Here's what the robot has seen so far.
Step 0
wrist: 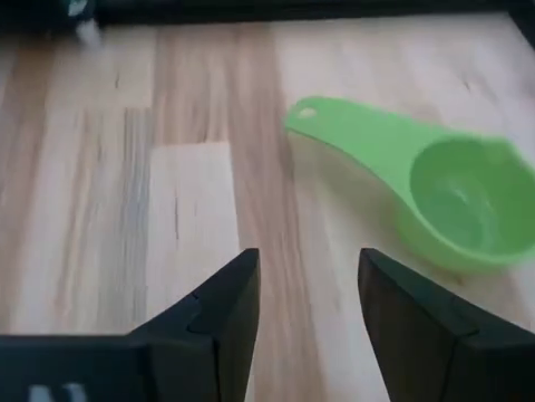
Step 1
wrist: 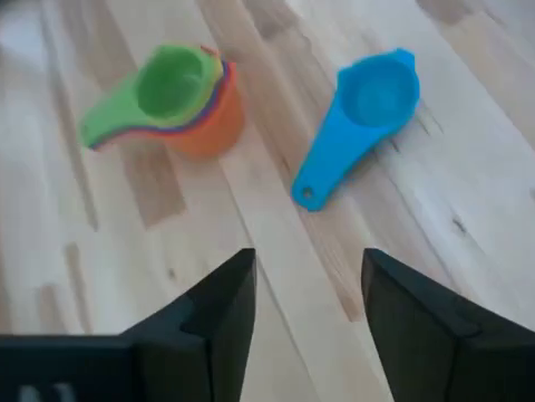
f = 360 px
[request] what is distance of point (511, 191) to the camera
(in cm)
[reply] About 25.3 cm.
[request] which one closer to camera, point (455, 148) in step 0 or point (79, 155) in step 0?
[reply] Point (455, 148) in step 0.
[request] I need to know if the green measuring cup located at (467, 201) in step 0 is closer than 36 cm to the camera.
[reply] Yes.
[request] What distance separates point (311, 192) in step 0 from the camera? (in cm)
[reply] About 19.1 cm.
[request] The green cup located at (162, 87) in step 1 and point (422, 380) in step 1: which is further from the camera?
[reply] The green cup located at (162, 87) in step 1.
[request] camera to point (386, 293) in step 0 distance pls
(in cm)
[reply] About 8.2 cm.
